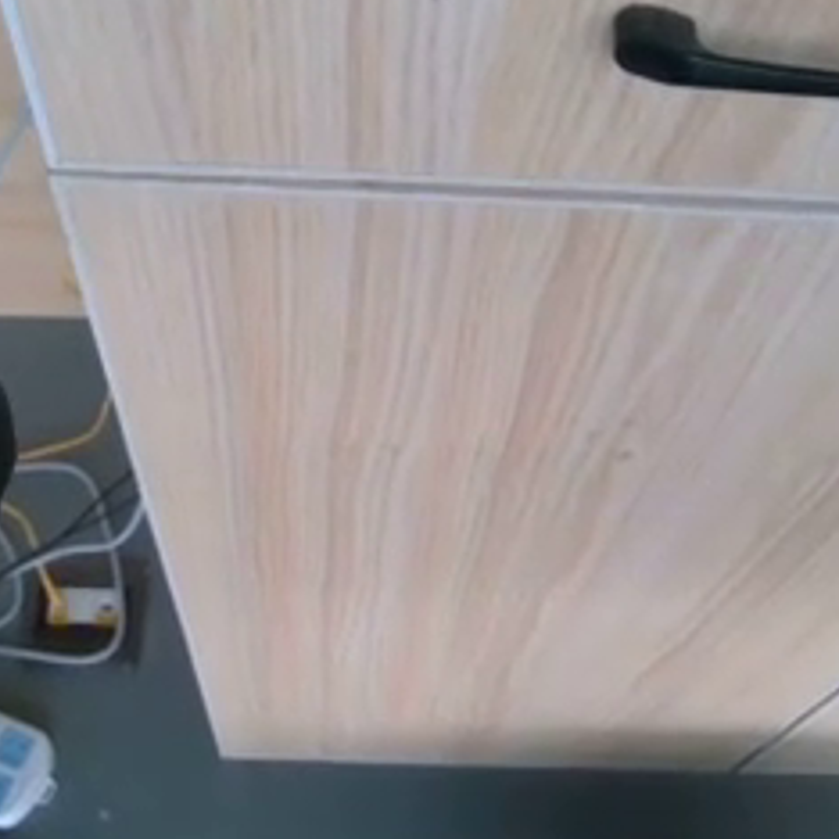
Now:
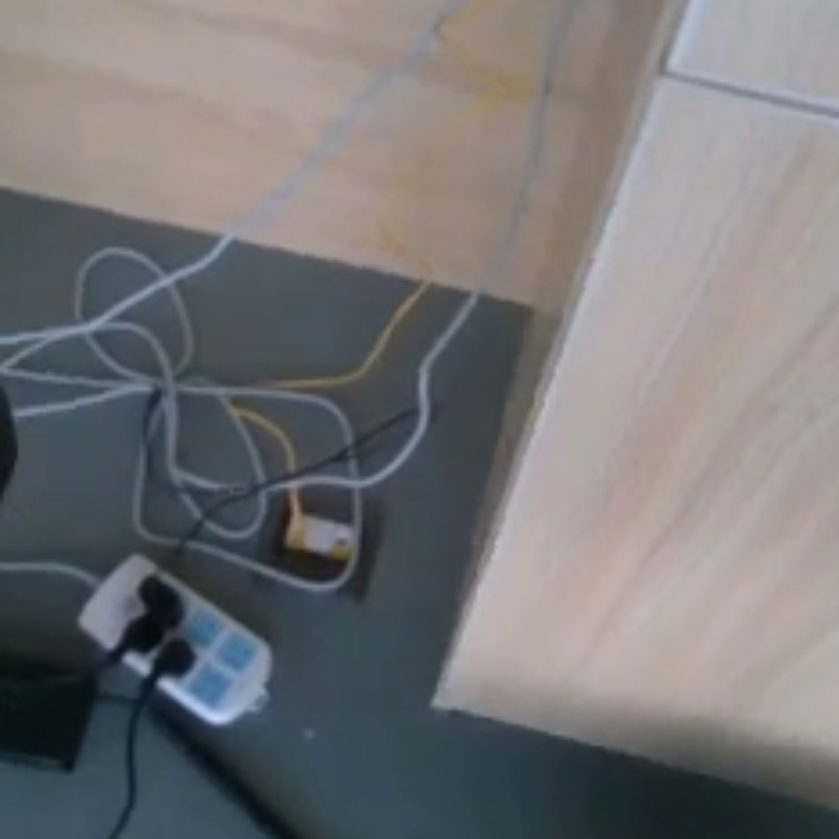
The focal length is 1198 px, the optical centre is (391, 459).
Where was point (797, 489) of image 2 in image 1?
[425, 515]
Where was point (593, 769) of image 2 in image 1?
[394, 784]
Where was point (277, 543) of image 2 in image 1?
[39, 623]
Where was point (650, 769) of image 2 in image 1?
[451, 771]
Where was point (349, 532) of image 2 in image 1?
[112, 596]
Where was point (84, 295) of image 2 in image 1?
out of view
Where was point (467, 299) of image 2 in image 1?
hidden
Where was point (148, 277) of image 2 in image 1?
out of view
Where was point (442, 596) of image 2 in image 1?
hidden
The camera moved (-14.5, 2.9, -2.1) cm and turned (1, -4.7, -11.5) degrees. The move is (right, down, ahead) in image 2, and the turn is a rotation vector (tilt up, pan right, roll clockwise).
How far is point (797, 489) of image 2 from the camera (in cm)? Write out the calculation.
Match in image 1: (425, 515)
Lens distortion: small
Without the rotation = (425, 515) rotated by (-1, 4.7, 11.5) degrees = (509, 552)
Disparity in x = 509 - 797 = -288 px
Pixels from centre = 509 - 391 = 118 px
Depth = (focal length · move right - pixels from centre · move ahead) / disparity = (1198 · (-14.5) - 118 · (-2.1)) / (-288) = (-17371 - (-247.8)) / (-288) = -17123.2 / (-288) = 59.5 cm
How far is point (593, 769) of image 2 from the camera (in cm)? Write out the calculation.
Match in image 1: (394, 784)
Lens distortion: small
Without the rotation = (394, 784) rotated by (-1, 4.7, 11.5) degrees = (425, 811)
Disparity in x = 425 - 593 = -168 px
Pixels from centre = 425 - 391 = 34 px
Depth = (focal length · move right - pixels from centre · move ahead) / disparity = (1198 · (-14.5) - 34 · (-2.1)) / (-168) = (-17371 - (-71.4)) / (-168) = -17299.6 / (-168) = 103.0 cm
